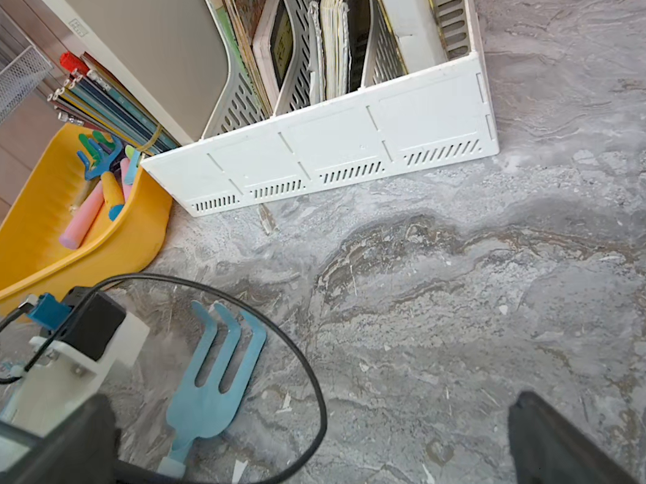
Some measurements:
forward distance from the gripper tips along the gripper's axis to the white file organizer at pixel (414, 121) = 0.249 m
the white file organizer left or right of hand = right
